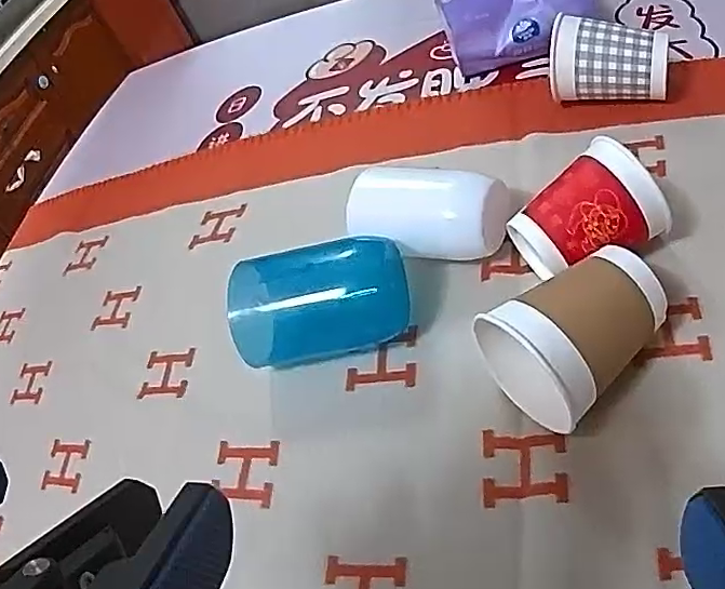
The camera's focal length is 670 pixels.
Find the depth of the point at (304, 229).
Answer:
54 centimeters
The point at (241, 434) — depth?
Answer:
43 centimeters
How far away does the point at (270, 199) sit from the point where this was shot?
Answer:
59 centimeters
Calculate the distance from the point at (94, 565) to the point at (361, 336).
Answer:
28 centimeters
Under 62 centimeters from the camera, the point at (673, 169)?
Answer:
yes
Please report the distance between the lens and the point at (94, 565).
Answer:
14 centimeters
